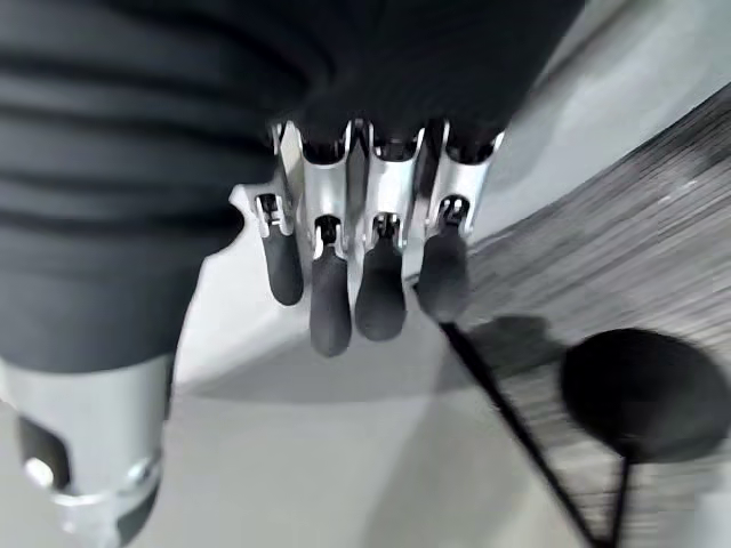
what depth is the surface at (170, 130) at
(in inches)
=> 2.8 in
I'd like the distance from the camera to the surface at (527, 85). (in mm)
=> 82 mm
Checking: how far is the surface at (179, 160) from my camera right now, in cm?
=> 7.7 cm
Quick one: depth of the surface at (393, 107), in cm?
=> 8.3 cm
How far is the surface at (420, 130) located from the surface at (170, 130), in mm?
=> 58 mm
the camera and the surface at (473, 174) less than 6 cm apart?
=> no
